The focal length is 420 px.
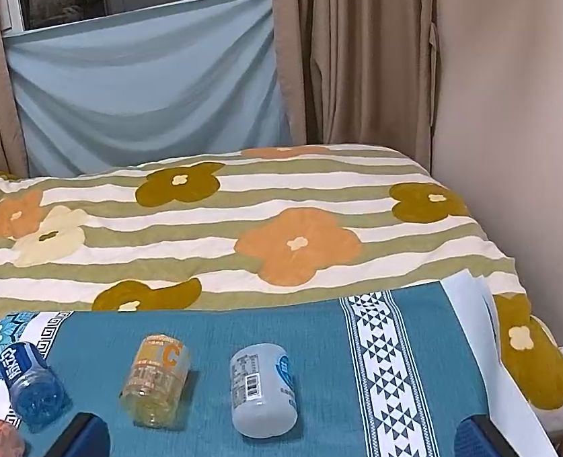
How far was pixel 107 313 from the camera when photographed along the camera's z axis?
531 mm

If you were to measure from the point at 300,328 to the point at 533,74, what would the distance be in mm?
874

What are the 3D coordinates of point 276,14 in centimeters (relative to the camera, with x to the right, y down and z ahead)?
(-1.7, -75.0, 130.3)

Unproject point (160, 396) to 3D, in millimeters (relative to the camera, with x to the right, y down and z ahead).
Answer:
(-114, 154, 352)

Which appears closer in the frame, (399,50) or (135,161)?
(399,50)

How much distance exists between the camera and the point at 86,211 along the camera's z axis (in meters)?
1.119

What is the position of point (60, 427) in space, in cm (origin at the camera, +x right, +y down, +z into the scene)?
(-24.8, 20.9, 37.1)

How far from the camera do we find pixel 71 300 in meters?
0.840

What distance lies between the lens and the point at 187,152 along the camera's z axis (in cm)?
166.1

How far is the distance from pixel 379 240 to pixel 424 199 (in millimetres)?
239

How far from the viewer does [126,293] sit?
0.842 m

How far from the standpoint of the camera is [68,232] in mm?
1048

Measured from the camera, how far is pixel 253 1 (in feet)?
4.569

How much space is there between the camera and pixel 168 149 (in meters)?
1.641

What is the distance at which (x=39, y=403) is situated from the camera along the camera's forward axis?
36.5 cm

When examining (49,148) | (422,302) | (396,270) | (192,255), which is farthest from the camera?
(49,148)

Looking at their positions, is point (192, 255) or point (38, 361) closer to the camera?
point (38, 361)

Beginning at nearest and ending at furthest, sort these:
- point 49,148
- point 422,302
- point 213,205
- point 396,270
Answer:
1. point 422,302
2. point 396,270
3. point 213,205
4. point 49,148

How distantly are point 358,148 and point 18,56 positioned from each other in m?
1.379

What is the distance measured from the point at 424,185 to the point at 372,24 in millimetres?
636

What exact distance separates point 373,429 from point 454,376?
0.116m

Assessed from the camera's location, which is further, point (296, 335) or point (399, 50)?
point (399, 50)

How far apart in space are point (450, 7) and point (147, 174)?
1142 mm
